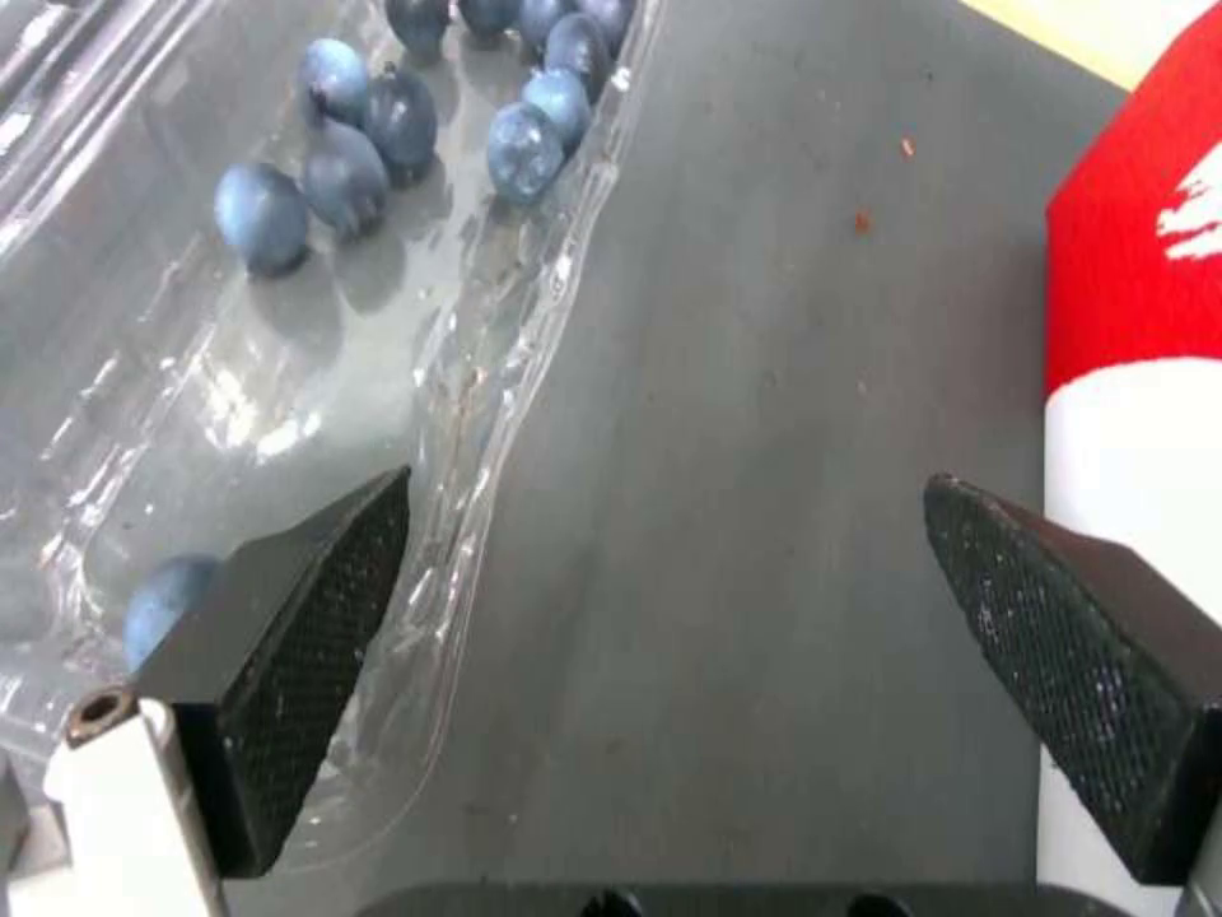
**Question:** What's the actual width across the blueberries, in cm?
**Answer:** roughly 1.8 centimetres

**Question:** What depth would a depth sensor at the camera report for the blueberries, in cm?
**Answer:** roughly 16.2 centimetres

